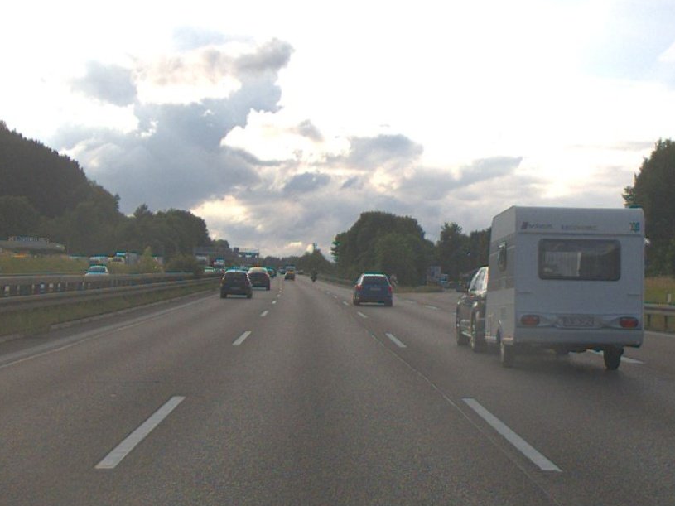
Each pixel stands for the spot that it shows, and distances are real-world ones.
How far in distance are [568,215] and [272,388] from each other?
203 inches

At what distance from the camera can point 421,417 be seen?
1423 cm

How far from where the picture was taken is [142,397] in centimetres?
1609

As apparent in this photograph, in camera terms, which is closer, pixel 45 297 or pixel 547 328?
pixel 547 328

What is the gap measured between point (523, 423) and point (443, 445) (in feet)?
6.56

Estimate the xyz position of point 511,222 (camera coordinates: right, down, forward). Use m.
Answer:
(2.81, -0.46, 21.59)

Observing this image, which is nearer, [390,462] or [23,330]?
[390,462]

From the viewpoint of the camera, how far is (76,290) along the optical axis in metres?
40.8

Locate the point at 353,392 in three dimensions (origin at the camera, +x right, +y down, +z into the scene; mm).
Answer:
(200, 1711, 17216)

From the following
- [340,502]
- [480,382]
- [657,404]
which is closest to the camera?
[340,502]

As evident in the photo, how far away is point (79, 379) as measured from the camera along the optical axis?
1872 cm

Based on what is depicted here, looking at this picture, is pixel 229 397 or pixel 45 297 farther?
pixel 45 297

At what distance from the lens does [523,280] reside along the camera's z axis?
2033cm

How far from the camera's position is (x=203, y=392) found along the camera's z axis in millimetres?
16837

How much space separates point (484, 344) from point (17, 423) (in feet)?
44.0

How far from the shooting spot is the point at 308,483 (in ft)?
32.0

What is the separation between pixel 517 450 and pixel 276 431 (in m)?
2.56

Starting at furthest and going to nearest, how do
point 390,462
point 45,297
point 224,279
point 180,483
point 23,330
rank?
point 224,279 > point 45,297 > point 23,330 > point 390,462 > point 180,483

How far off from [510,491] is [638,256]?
1073 cm

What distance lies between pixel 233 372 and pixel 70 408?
545 centimetres

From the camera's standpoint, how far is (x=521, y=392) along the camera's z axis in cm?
1735

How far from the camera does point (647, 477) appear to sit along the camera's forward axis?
33.4 feet

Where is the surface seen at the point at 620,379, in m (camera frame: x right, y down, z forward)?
(4.17, 1.78, 19.68)
